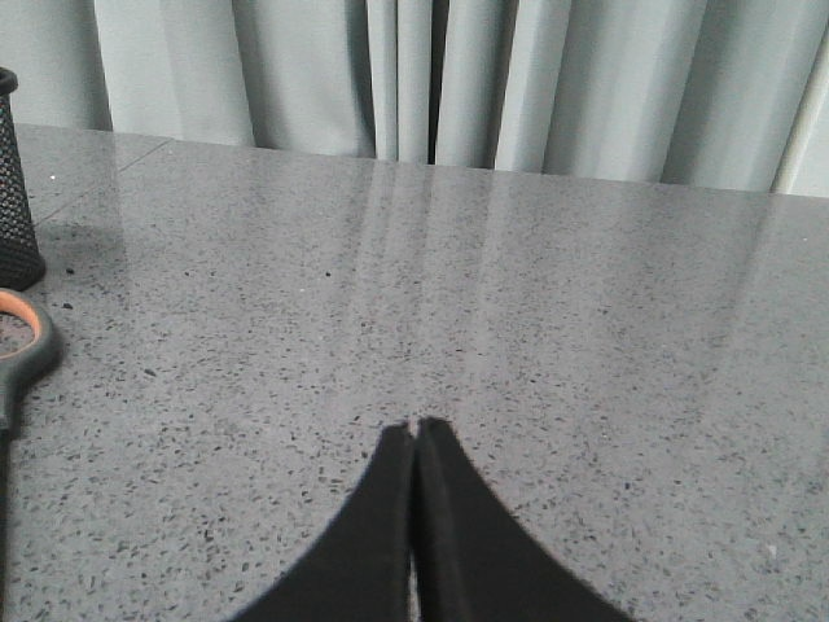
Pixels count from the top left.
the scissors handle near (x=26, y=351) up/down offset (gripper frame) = Down by 0.038 metres.
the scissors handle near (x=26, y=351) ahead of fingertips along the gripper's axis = 0.132 metres.
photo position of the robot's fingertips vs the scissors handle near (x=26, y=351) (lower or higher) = Lower.
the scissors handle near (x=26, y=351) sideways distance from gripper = Left by 0.153 metres.
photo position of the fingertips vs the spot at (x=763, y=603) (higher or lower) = Higher.
